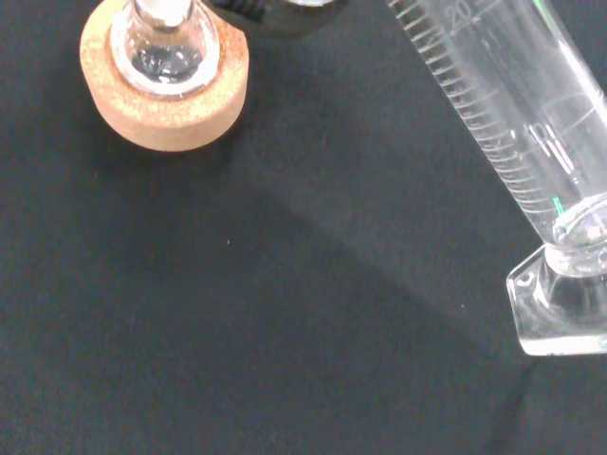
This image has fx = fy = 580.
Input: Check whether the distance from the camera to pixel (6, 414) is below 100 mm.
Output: No.
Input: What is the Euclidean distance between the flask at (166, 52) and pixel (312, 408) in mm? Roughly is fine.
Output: 177 mm.
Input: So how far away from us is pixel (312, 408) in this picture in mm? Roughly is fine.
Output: 273 mm.
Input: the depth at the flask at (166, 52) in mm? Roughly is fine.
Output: 262 mm.
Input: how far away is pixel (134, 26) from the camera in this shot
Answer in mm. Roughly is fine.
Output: 255 mm.
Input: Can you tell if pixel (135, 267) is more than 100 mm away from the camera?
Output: Yes.
